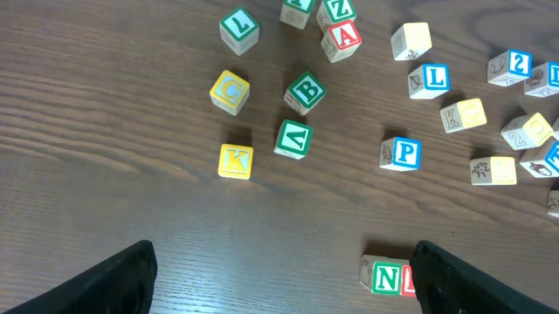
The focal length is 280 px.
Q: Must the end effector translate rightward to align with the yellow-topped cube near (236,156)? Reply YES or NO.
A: NO.
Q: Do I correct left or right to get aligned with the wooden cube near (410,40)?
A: right
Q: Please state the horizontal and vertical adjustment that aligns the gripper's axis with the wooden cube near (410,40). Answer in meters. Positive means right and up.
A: (0.142, 0.051)
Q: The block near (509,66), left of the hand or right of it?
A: right
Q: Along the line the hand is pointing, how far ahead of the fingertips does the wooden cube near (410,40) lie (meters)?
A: 0.265
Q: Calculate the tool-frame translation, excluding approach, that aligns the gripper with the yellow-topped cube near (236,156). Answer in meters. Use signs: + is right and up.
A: (-0.042, -0.046)
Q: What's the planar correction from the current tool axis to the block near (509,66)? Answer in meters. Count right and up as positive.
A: (0.263, 0.024)
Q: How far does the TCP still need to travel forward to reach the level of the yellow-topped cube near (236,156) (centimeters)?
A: 17.1
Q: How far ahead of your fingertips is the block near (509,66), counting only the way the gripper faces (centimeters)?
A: 26.6
